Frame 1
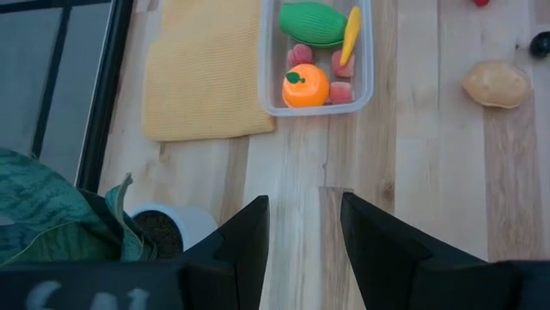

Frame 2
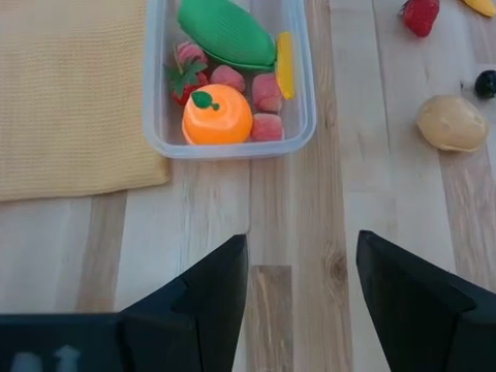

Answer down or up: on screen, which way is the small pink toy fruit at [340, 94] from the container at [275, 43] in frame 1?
down
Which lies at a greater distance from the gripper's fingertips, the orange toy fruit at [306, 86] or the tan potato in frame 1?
the tan potato
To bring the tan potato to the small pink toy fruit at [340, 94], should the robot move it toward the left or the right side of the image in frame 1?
left
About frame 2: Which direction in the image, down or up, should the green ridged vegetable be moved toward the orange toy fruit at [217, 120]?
down
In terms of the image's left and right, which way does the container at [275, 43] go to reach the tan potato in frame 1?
right
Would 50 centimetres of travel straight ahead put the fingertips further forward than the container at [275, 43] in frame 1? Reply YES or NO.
YES
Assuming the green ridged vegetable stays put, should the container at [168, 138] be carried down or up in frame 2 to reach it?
up
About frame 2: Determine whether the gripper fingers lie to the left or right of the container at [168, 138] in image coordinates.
right
